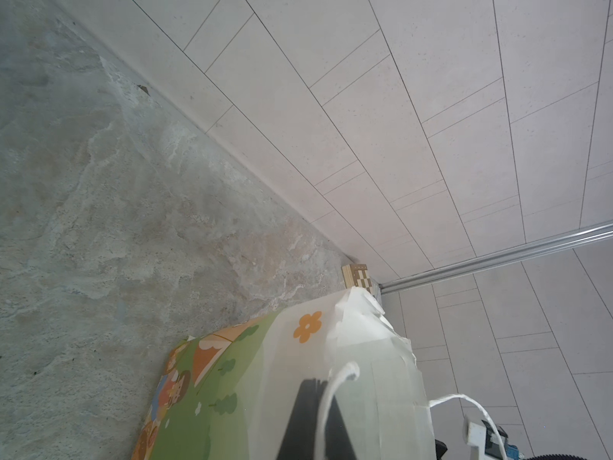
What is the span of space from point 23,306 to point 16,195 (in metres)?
0.10

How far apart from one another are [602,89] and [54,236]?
0.80 m

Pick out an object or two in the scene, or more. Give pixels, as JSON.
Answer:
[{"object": "cord handle", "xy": [338, 382]}, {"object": "bag", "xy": [374, 358]}]

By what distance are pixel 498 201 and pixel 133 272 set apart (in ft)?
2.54

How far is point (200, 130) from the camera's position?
0.51m

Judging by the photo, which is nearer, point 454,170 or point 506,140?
point 506,140

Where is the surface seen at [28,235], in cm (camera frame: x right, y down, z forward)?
(-26.9, 0.5, 25.3)

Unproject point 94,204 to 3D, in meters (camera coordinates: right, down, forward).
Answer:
(-0.248, -0.028, 0.308)

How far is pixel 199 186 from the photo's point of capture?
0.44 m

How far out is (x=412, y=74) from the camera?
0.43 m

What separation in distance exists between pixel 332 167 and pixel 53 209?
1.490ft

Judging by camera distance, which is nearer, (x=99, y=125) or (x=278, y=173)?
(x=99, y=125)

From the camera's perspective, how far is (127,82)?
0.40m

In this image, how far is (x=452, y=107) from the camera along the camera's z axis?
463 millimetres

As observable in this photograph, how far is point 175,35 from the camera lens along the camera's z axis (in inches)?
15.69

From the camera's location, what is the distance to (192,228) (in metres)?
0.40

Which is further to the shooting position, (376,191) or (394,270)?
(394,270)

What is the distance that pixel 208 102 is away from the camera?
472mm
